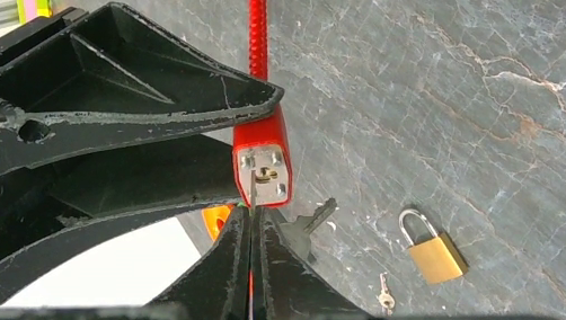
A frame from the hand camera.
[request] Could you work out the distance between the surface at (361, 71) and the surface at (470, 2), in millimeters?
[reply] About 95 mm apart.
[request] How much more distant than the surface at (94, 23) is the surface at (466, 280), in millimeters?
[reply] Estimated 176 mm.
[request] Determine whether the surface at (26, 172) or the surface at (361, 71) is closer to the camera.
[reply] Going with the surface at (26, 172).
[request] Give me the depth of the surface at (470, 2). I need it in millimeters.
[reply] I'd say 268 mm.
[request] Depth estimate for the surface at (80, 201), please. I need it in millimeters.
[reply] It's roughly 186 mm from the lens.
